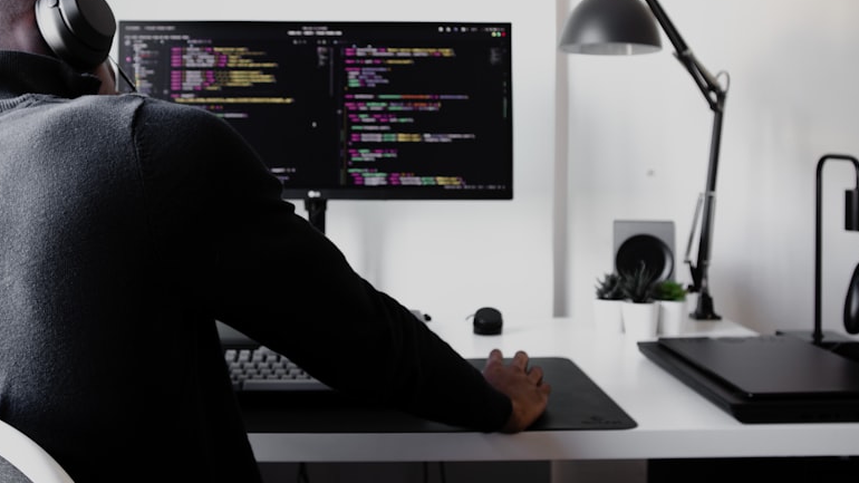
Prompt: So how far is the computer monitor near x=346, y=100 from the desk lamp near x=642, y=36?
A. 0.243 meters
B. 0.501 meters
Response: B.

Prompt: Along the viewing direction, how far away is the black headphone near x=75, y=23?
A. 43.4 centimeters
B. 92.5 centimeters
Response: B.

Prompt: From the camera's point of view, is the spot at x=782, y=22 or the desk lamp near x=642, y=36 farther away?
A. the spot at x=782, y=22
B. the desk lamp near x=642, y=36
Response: A.

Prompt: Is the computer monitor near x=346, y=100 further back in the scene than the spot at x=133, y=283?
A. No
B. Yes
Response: B.

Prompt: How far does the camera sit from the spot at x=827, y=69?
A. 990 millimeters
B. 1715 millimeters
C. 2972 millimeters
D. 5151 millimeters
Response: B.

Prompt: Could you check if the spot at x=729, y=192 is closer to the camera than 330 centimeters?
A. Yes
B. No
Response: A.

